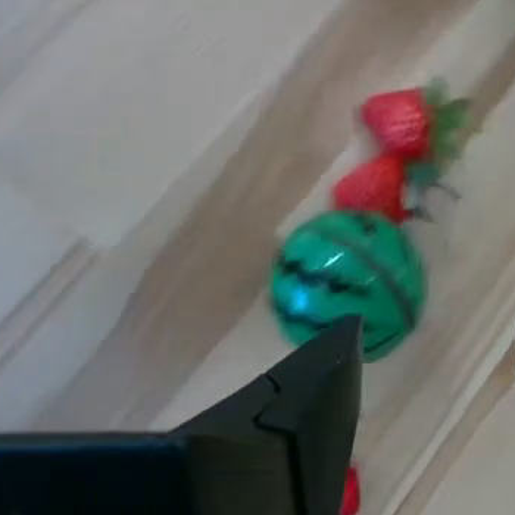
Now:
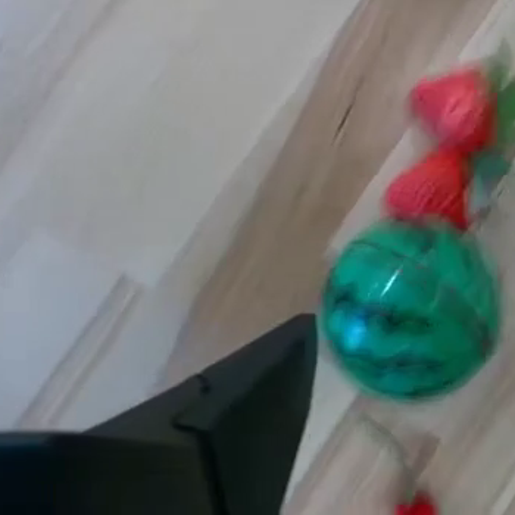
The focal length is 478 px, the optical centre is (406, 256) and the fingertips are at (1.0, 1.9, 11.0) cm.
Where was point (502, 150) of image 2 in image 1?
[433, 163]
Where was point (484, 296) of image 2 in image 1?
[414, 278]
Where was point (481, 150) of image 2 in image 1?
[417, 161]
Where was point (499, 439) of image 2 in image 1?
[417, 413]
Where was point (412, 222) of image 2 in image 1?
[358, 212]
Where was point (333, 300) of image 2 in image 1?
[282, 272]
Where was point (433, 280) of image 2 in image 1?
[373, 256]
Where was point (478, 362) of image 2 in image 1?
[402, 333]
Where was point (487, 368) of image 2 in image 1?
[410, 342]
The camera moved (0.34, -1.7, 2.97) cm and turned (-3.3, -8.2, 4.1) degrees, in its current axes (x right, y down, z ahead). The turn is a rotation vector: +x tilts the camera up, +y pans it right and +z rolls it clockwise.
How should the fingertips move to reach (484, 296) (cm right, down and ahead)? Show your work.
In image 1: (414, 278)
Lens distortion: small
Corrected for the turn = (414, 278) rotated by (3.3, 8.2, -4.1) degrees = (484, 247)
Shift in y = 247 - 296 = -49 px
Pixels from centre = 247 - 256 = -9 px
Depth = (focal length * move down - pixels from centre * move ahead) / shift = (478 * (-1.7) - (-9) * 2.97) / (-49) = (-812.6 - (-26.73)) / (-49) = -785.87 / (-49) = 16.0 cm
Right of the camera = (x - centre x) * depth / focal length = (484 - 406) * 16.0 / 478 = 2.6 cm
Down from the camera = (y - centre y) * depth / focal length = (296 - 256) * 16.0 / 478 = 1.3 cm
Offset = (right, down, depth) - fingertips = (2.6, 1.3, 16.0) - (1.0, 1.9, 11.0) = (1.6, -0.6, 5.0) cm
Between the fingers? no
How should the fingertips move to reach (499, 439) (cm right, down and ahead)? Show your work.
In image 1: (417, 413)
Lens distortion: small
Corrected for the turn = (417, 413) rotated by (3.3, 8.2, -4.1) degrees = (496, 382)
Shift in y = 382 - 439 = -57 px
Pixels from centre = 382 - 256 = 126 px
Depth = (focal length * move down - pixels from centre * move ahead) / shift = (478 * (-1.7) - 126 * 2.97) / (-57) = (-812.6 - 374.22) / (-57) = -1186.82 / (-57) = 20.8 cm
Right of the camera = (x - centre x) * depth / focal length = (499 - 406) * 20.8 / 478 = 4.0 cm
Down from the camera = (y - centre y) * depth / focal length = (439 - 256) * 20.8 / 478 = 8.0 cm
Offset = (right, down, depth) - fingertips = (4.0, 8.0, 20.8) - (1.0, 1.9, 11.0) = (3.0, 6.1, 9.8) cm
Between the fingers? no
